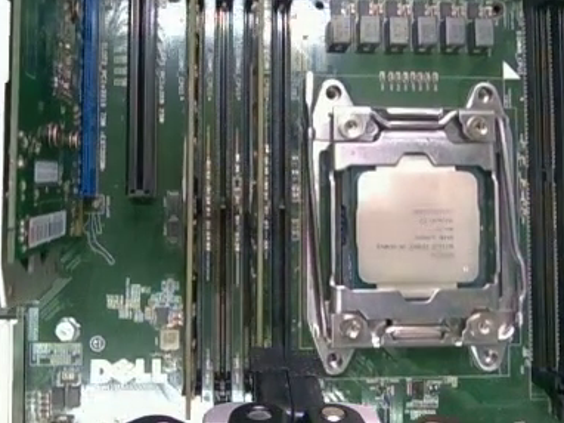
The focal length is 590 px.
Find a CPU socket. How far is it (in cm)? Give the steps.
Location: (415, 264)
Opposite edges: (415, 108), (415, 346)
Apparent span = 346 - 108 = 238 px
True span ≈ 8.3 cm
Distance = focal length × true span / apparent span = 590 × 8.3 / 238 = 20.6 cm
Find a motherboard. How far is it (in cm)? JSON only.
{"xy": [163, 113], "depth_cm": 20.7}
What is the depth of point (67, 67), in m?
0.174
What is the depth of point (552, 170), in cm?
21.3
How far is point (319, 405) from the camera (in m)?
0.117
